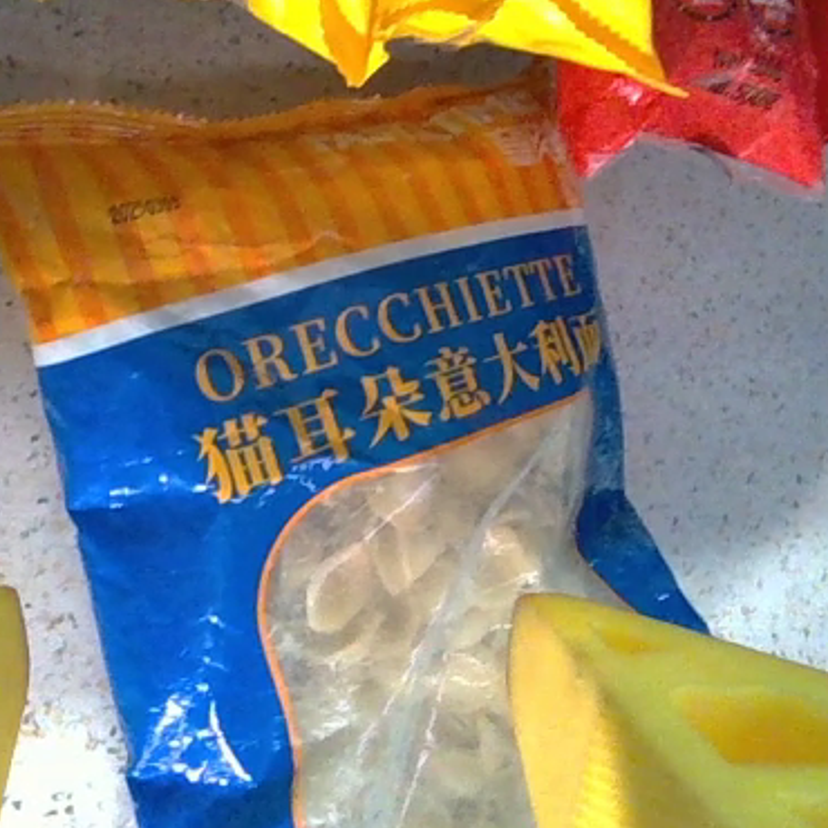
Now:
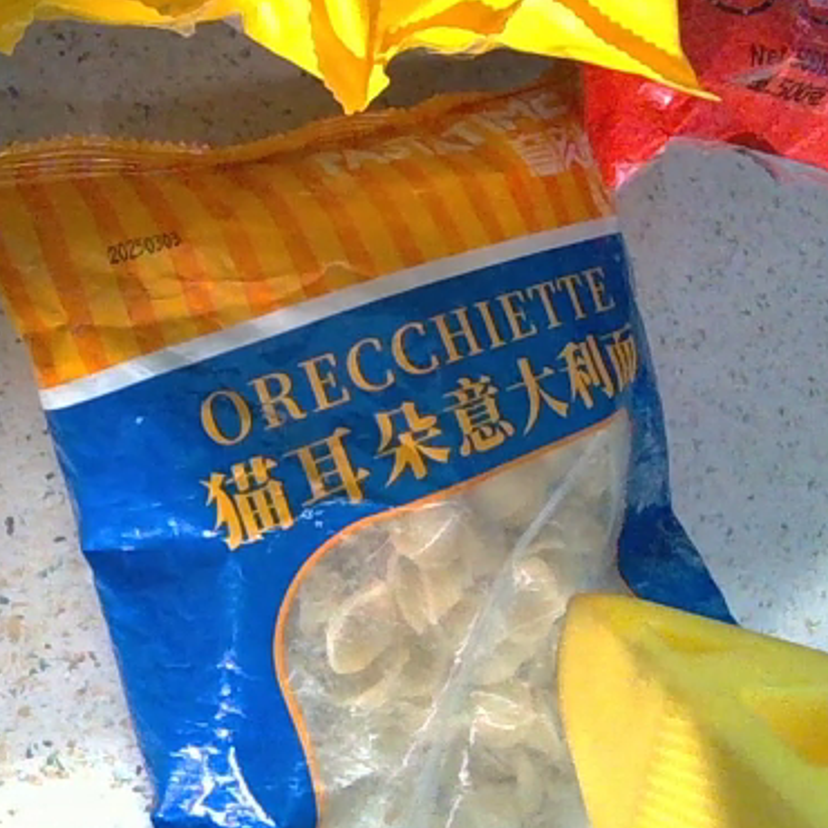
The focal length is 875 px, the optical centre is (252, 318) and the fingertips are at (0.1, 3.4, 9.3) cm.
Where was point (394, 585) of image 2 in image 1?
[373, 545]
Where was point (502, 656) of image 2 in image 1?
[469, 621]
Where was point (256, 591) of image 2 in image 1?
[243, 545]
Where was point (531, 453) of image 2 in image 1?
[505, 421]
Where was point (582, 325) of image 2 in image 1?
[552, 306]
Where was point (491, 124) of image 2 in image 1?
[470, 116]
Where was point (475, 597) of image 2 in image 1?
[447, 562]
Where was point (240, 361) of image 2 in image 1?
[234, 322]
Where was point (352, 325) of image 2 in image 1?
[341, 293]
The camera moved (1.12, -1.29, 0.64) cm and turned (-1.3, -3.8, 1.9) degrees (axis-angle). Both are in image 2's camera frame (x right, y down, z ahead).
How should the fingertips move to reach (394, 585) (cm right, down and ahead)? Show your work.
In image 1: (373, 545)
Lens distortion: small
With the camera's turn undone = (373, 545) rotated by (1.3, 3.8, -1.9) degrees = (439, 521)
Disparity in y = 521 - 585 = -64 px
Pixels from centre = 521 - 318 = 203 px
Depth = (focal length × move down - pixels from centre × move ahead) / disparity = (875 × (-1.29) - 203 × 0.64) / (-64) = (-1128.75 - 129.92) / (-64) = -1258.67 / (-64) = 19.7 cm
Right of the camera = (x - centre x) × depth / focal length = (394 - 252) × 19.7 / 875 = 3.2 cm
Down from the camera = (y - centre y) × depth / focal length = (585 - 318) × 19.7 / 875 = 6.0 cm
From the fingertips = (right, down, depth) - fingertips = (3.2, 6.0, 19.7) - (0.1, 3.4, 9.3) = (3.1, 2.6, 10.4) cm
Between the fingers? no
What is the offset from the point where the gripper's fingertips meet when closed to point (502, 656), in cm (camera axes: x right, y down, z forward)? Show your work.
In image 1: (469, 621)
Lens distortion: small
With the camera's turn undone = (469, 621) rotated by (1.3, 3.8, -1.9) degrees = (540, 596)
Disparity in y = 596 - 656 = -60 px
Pixels from centre = 596 - 318 = 278 px
Depth = (focal length × move down - pixels from centre × move ahead) / disparity = (875 × (-1.29) - 278 × 0.64) / (-60) = (-1128.75 - 177.92) / (-60) = -1306.67 / (-60) = 21.8 cm
Right of the camera = (x - centre x) × depth / focal length = (502 - 252) × 21.8 / 875 = 6.2 cm
Down from the camera = (y - centre y) × depth / focal length = (656 - 318) × 21.8 / 875 = 8.4 cm
From the fingertips = (right, down, depth) - fingertips = (6.2, 8.4, 21.8) - (0.1, 3.4, 9.3) = (6.1, 5.0, 12.5) cm
Between the fingers? no
